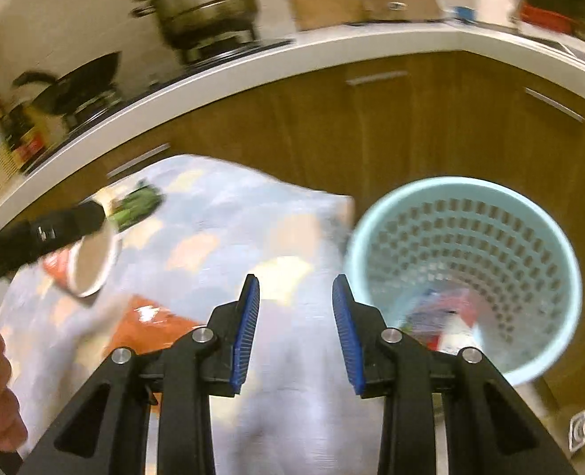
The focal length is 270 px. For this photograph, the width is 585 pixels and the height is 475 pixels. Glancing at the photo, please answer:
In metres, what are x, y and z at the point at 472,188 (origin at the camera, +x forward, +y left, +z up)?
(0.301, -0.238, 0.061)

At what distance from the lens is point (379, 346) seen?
0.077 m

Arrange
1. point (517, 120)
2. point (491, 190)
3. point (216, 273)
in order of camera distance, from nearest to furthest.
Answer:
point (216, 273) < point (491, 190) < point (517, 120)

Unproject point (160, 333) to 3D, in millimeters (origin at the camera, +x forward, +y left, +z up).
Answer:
(176, 97, -72)

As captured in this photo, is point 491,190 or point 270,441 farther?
point 491,190

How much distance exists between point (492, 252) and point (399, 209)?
0.175 m

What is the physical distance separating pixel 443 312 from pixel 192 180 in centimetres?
40.2

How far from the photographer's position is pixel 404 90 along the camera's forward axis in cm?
49.4

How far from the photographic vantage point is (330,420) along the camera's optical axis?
134mm

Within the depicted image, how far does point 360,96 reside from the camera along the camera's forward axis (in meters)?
0.486

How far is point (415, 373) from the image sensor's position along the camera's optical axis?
0.205 ft

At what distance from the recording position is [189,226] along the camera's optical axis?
0.273m

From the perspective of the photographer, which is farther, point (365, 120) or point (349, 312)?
point (365, 120)

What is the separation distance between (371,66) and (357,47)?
0.182 ft

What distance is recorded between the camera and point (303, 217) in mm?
243

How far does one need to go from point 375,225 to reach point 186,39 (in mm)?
631

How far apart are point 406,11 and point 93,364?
982 mm

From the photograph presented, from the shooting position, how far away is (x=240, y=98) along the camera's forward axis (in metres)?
0.435

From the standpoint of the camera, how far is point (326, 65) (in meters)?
0.421

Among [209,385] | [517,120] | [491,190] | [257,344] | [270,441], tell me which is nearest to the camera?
[209,385]

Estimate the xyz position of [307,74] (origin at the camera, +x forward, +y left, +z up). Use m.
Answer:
(0.433, -0.027, 0.295)

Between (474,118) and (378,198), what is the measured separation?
1.100ft
